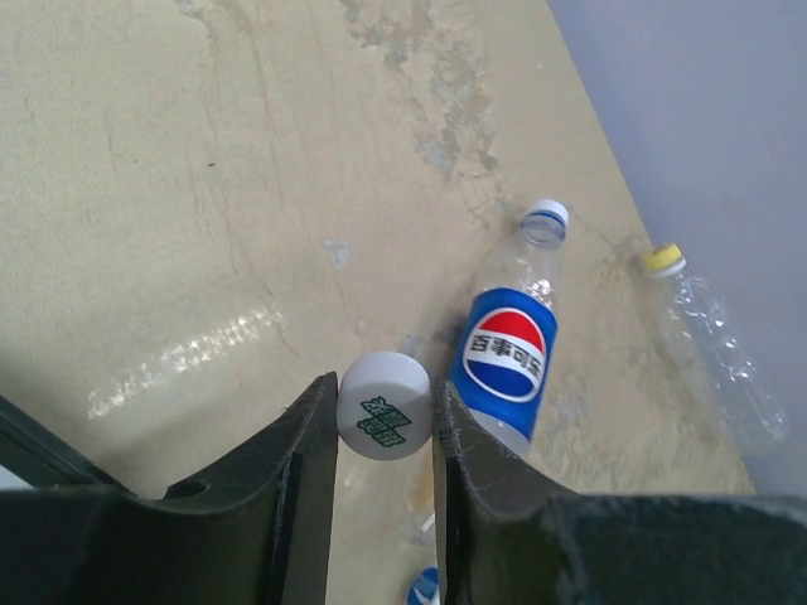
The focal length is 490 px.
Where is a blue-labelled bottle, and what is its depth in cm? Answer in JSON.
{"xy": [499, 366], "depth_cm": 25.9}
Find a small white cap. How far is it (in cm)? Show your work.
Pixel: (385, 393)
Opposite edges: (384, 352), (384, 459)
Size in pixels = 459 - 352 = 107 px
Actual size ≈ 3.2 cm
Depth = focal length * actual size / size in pixels = 490 * 3.2 / 107 = 14.7 cm
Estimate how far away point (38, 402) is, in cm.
18.3
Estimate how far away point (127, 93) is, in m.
0.22
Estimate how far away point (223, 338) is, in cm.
22.8
